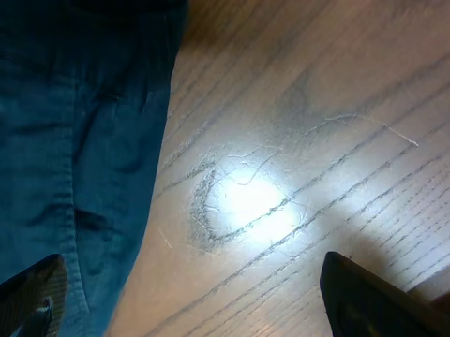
Operator: Where's the navy garment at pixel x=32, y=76 relative to you, gripper frame, all three ways? Give it in centimeters.
Robot: Head 8.9 centimeters to the left, 4.7 centimeters up and 10.2 centimeters forward.
